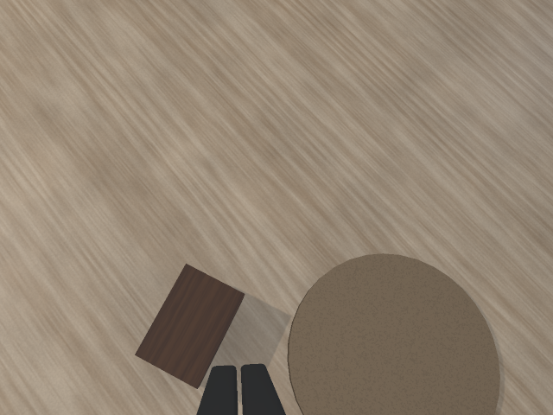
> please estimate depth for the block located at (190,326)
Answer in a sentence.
The z-distance from the camera to the block located at (190,326) is 17.4 cm.
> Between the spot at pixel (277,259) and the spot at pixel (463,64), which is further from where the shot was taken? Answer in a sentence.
Between the spot at pixel (463,64) and the spot at pixel (277,259), the greater distance from the camera belongs to the spot at pixel (463,64).
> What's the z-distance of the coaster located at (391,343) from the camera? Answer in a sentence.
In this image, the depth of the coaster located at (391,343) is roughly 20.3 cm.
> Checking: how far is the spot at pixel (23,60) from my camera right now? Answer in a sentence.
The spot at pixel (23,60) has a depth from the camera of 23.0 cm.
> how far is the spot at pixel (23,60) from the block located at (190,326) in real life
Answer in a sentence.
The vector from the block located at (190,326) to the spot at pixel (23,60) has a length of 16.7 cm.
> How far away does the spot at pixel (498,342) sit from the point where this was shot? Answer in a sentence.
The distance between the lens and the spot at pixel (498,342) is 21.3 cm.
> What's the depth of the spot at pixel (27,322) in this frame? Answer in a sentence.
Looking through the camera, the spot at pixel (27,322) is about 18.9 cm away.
